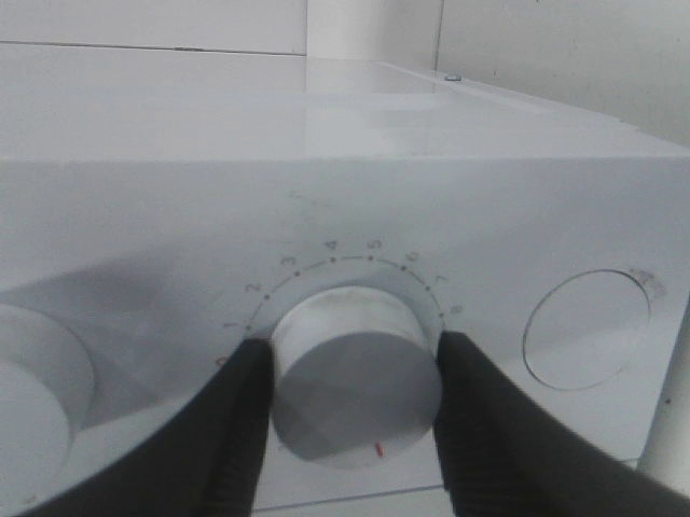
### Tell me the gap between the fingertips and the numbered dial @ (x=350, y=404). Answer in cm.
1.3 cm.

